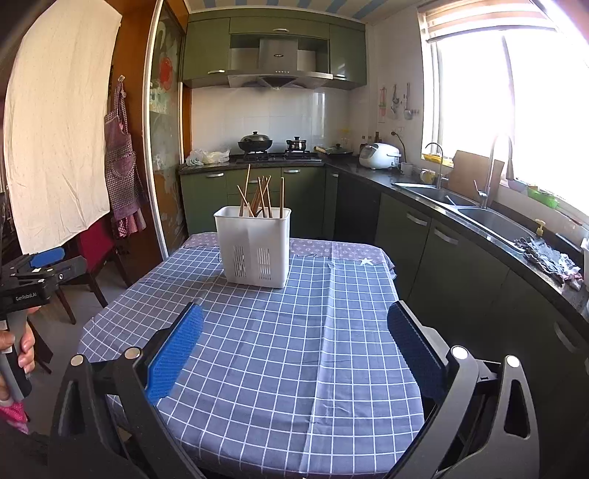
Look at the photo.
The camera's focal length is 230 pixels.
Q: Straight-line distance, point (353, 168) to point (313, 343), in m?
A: 1.49
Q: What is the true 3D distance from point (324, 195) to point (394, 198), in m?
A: 1.05
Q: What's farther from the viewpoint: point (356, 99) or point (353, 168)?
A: point (356, 99)
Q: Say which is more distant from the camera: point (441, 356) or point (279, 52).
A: point (279, 52)
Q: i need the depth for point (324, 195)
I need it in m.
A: 2.03
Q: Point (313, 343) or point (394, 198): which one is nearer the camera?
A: point (313, 343)
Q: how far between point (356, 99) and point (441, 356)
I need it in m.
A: 2.58
